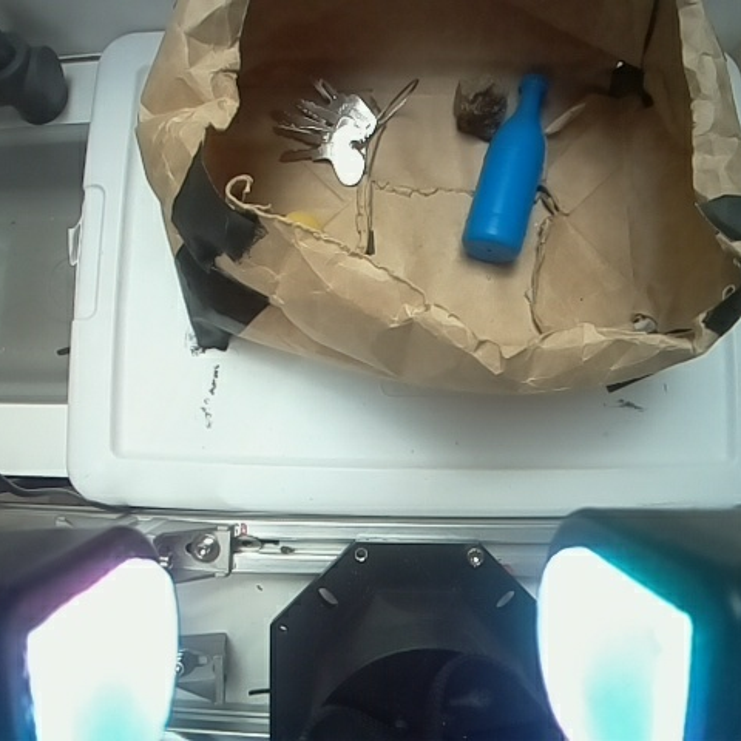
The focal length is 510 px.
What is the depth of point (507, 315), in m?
0.285
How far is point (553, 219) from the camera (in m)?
0.287
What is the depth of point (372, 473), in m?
0.276
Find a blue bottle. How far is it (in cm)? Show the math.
Location: (494, 232)
Opposite edges: (483, 161), (539, 174)
Span in the image = sqrt((539 - 483)**2 + (174 - 161)**2) = 57 px
Actual span ~ 3.1 cm
Depth = focal length * actual span / span in the image = 510 * 3.1 / 57 = 27.7 cm
